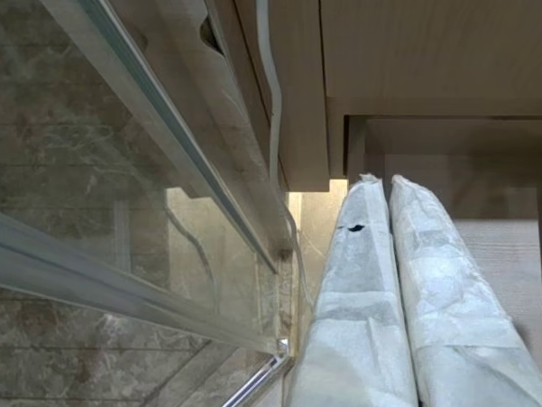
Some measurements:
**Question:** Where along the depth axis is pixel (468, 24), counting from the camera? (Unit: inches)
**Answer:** 15.9 in

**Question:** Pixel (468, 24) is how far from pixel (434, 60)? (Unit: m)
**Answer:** 0.052 m

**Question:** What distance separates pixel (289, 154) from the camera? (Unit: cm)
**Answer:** 65.5 cm

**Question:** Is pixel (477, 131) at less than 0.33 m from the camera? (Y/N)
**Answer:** N

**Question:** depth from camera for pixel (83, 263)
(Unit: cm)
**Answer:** 25.9 cm

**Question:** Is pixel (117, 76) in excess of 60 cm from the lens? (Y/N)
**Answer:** N

